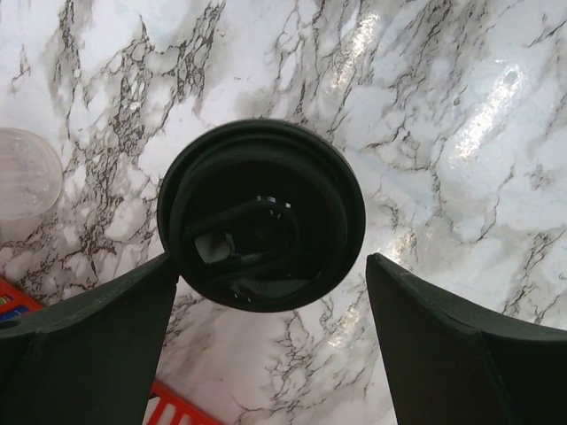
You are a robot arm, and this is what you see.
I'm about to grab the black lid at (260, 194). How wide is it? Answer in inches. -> around 3.4 inches
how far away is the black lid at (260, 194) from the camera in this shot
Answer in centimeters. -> around 13.8 centimeters
